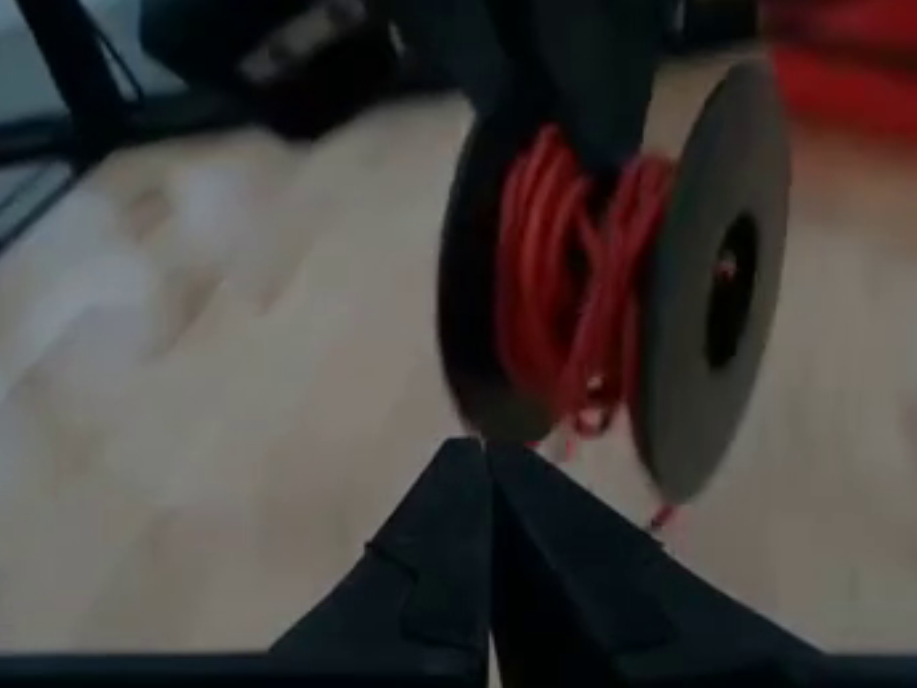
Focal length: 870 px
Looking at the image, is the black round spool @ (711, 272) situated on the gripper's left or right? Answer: right
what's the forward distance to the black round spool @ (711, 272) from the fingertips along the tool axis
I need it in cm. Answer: 3.1cm
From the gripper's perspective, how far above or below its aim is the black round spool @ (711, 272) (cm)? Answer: 1.7cm up
